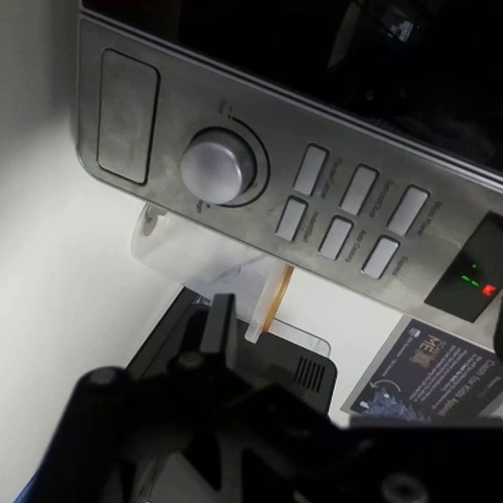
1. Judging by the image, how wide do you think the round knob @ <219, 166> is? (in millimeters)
Around 30mm, I'd say.
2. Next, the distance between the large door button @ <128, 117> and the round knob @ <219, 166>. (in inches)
Just about 2.0in.
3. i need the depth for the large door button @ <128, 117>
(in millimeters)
228mm or so.
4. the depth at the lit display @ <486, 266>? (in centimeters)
The lit display @ <486, 266> sits about 21.1cm away.
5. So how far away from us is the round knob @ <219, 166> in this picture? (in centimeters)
21.4cm, roughly.
